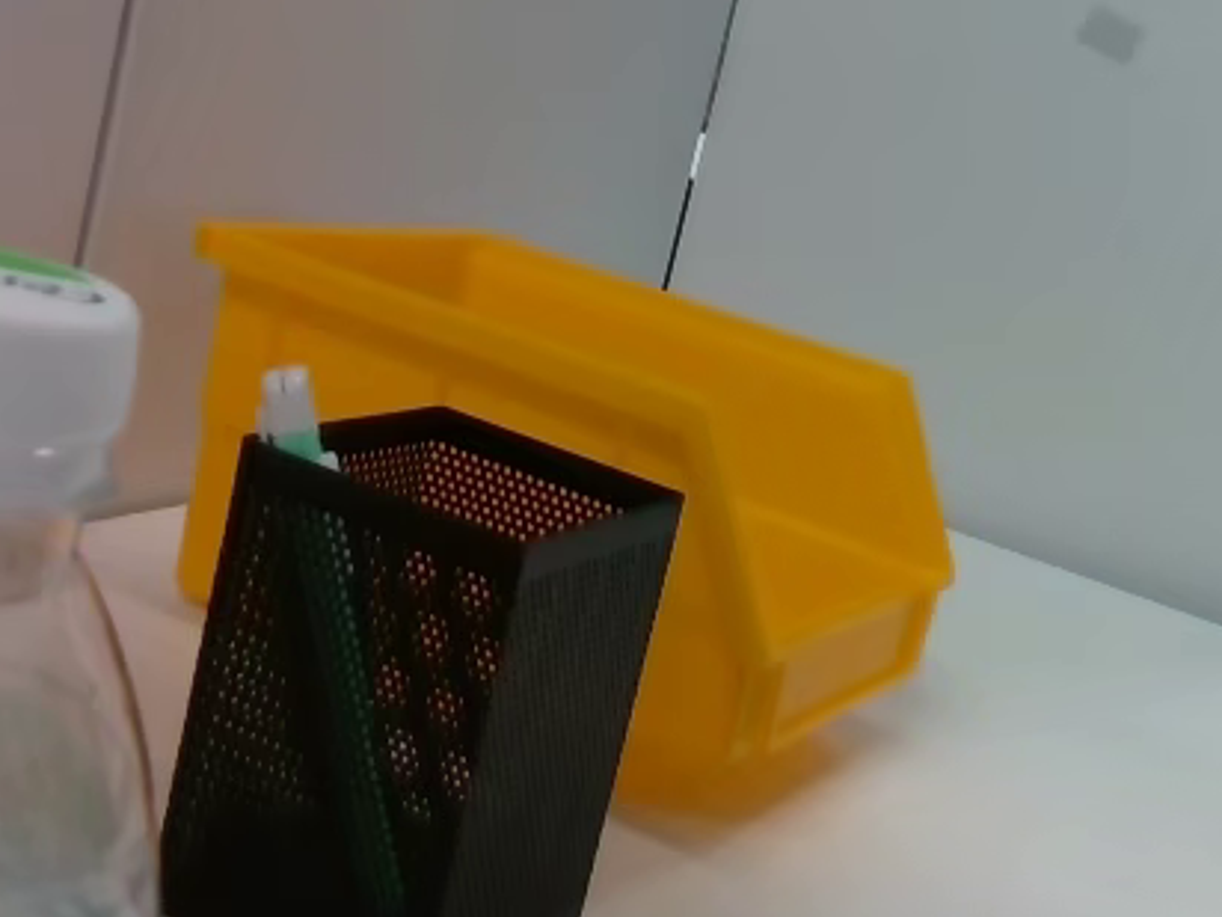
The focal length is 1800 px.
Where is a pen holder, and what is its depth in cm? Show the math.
Pixel: (404, 758)
Edge pixels: (196, 665), (619, 771)
Span in the image = sqrt((619 - 196)^2 + (771 - 665)^2) = 436 px
True span ≈ 9.9 cm
Distance from the camera = focal length * true span / span in the image = 1800 * 9.9 / 436 = 40.9 cm
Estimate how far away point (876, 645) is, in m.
0.562
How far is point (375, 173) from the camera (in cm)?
71.6
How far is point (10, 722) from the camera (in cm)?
16.9
